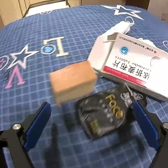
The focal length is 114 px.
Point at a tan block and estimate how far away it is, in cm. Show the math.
Position in the image: (73, 79)
Edge pixels: (52, 88), (96, 74)
Span in the image = sqrt((96 - 52)^2 + (88 - 74)^2) = 46 px
Real span ≈ 5.0 cm
Depth = focal length * real span / span in the image = 114 * 5.0 / 46 = 12.4 cm
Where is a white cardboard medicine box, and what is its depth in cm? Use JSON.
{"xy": [135, 69], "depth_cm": 14.2}
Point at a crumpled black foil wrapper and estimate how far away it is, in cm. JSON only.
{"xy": [104, 115], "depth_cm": 11.0}
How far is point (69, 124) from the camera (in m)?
0.117
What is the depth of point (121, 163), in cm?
9.0
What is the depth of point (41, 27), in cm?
25.0
